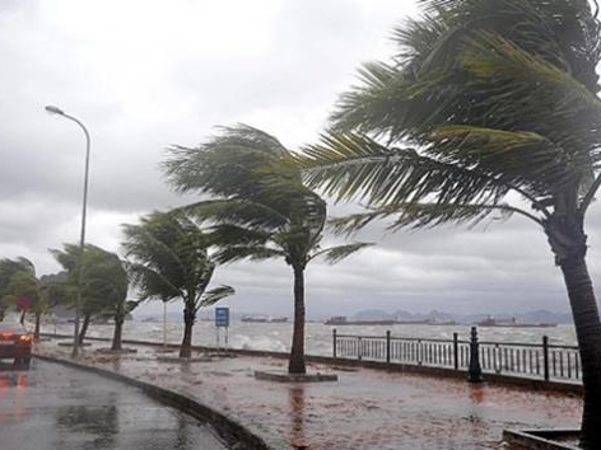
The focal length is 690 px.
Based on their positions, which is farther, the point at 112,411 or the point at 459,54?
the point at 112,411

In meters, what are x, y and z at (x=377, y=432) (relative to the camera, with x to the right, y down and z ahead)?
(1.00, 2.70, 8.94)

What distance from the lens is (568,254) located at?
7.55 metres

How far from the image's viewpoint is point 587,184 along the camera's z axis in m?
9.66

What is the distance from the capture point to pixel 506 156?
722cm

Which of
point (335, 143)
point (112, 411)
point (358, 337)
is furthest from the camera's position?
point (358, 337)

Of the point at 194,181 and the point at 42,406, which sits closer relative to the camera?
the point at 42,406

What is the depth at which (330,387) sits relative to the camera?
15132 mm

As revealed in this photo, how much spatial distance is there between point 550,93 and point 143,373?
14466mm

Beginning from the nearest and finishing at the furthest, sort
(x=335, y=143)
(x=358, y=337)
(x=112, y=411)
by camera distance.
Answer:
(x=335, y=143)
(x=112, y=411)
(x=358, y=337)

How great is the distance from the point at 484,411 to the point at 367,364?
10201 millimetres

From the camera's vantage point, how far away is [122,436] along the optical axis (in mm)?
8924

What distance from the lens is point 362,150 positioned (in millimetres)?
7640

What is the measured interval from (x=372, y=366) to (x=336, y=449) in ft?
44.2

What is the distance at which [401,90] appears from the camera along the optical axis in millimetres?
8043

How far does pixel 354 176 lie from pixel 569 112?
2.33m

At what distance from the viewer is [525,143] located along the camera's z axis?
674 cm

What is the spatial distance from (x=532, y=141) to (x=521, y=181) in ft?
3.76

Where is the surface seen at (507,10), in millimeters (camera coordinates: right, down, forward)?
(2381, -2469, 7937)

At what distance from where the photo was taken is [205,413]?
1088 centimetres

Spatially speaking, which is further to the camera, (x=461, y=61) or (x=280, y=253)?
(x=280, y=253)

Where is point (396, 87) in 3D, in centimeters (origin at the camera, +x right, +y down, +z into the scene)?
(113, -162, 808)

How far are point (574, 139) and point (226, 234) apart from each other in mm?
11350
